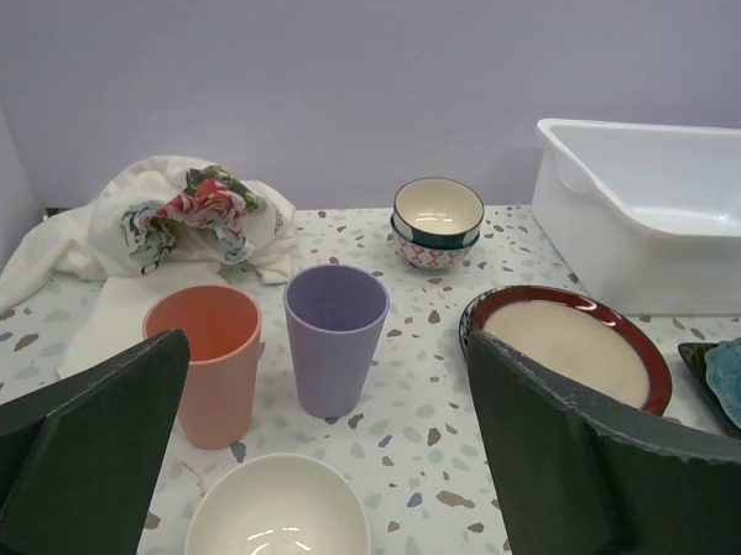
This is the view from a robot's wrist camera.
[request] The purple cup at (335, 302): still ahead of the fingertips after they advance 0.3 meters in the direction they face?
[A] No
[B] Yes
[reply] A
